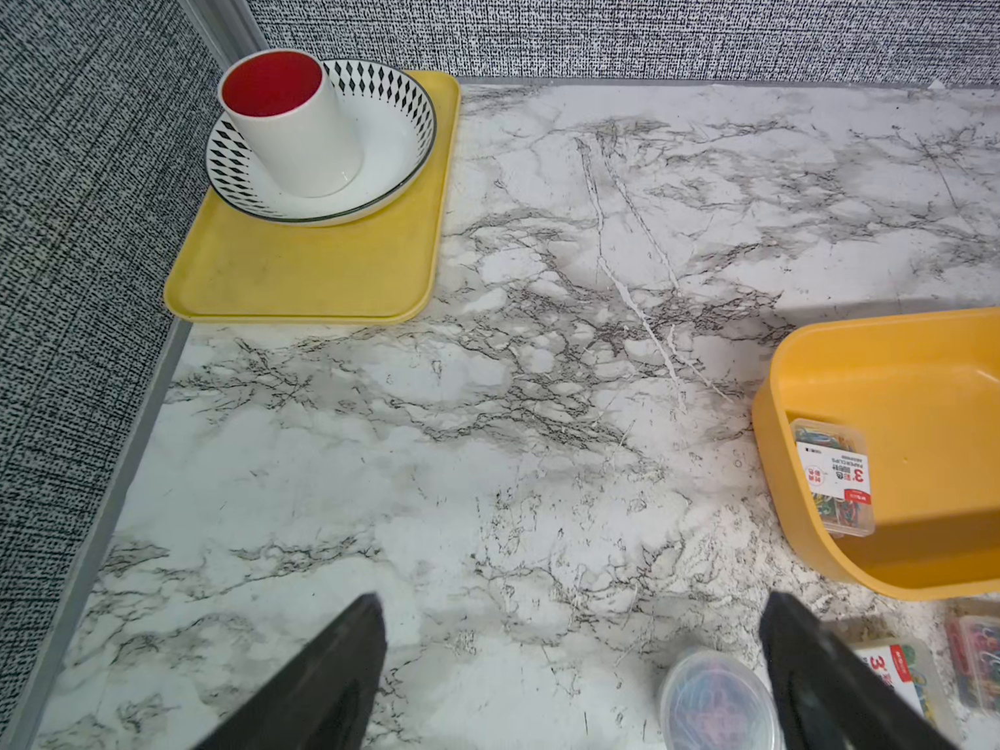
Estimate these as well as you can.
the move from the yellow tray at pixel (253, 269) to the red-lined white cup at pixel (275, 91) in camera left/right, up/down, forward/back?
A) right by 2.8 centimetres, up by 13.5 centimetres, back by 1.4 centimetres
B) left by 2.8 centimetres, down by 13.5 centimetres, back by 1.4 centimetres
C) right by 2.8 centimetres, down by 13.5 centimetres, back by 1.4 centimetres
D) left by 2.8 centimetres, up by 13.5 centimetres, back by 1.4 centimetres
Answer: A)
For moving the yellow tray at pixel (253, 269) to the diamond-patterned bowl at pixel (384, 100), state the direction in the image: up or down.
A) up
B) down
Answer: A)
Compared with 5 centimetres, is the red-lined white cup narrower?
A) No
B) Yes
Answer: A)
